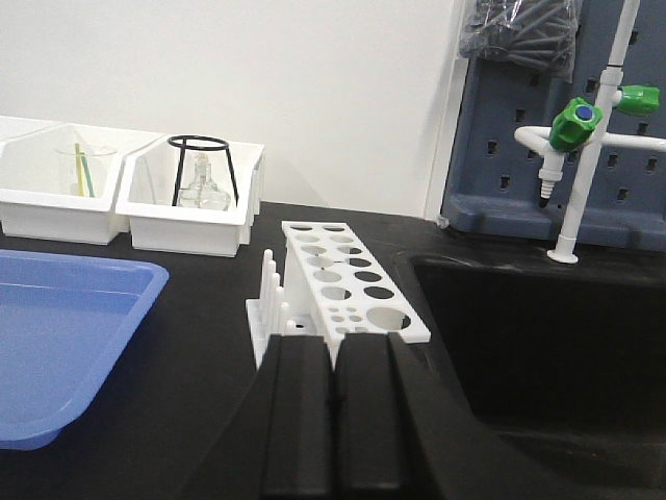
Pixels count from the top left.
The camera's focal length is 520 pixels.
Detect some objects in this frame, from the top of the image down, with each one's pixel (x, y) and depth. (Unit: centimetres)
clear plastic bag: [539, 35]; 75.1 cm
white lab faucet: [610, 96]; 71.0 cm
black metal ring stand: [179, 142]; 71.6 cm
blue pegboard: [493, 183]; 89.2 cm
white plastic bin: [146, 194]; 69.3 cm
white plastic bin: [36, 199]; 62.5 cm
white test tube rack: [333, 288]; 39.5 cm
blue plastic tray: [66, 321]; 48.3 cm
black sink: [566, 364]; 78.6 cm

